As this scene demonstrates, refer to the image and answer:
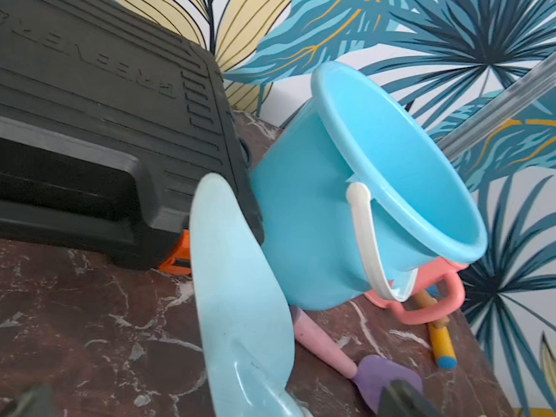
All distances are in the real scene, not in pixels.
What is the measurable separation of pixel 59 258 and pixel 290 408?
0.22 metres

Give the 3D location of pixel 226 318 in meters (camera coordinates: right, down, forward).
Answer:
(-0.022, 0.041, 0.159)

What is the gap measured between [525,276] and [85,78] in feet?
2.53

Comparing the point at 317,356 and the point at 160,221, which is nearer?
the point at 160,221

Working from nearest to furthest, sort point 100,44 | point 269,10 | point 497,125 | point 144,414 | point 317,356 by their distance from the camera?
point 144,414, point 100,44, point 317,356, point 269,10, point 497,125

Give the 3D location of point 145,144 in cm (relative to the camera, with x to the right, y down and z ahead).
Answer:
(-11.1, -4.9, 30.3)

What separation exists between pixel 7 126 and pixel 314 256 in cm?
27.1

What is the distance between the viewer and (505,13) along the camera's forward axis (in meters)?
0.67

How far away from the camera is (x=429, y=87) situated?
75.6 centimetres

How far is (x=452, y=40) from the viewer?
68.3 cm

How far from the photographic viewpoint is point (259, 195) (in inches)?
15.77

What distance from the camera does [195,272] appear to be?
0.15 meters

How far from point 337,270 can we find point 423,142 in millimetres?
195

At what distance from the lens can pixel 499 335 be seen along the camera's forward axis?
0.77 metres

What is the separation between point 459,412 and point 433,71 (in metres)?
0.50

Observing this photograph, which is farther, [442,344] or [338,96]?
[442,344]

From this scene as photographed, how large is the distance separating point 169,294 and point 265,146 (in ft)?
1.04

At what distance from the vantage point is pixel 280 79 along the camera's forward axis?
2.085 feet

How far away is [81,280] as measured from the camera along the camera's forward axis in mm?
290

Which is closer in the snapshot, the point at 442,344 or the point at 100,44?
the point at 100,44

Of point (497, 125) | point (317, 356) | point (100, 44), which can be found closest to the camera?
point (100, 44)

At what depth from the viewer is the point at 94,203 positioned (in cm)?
28.6

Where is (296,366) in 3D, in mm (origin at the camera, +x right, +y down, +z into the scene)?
(14, 146, 407)
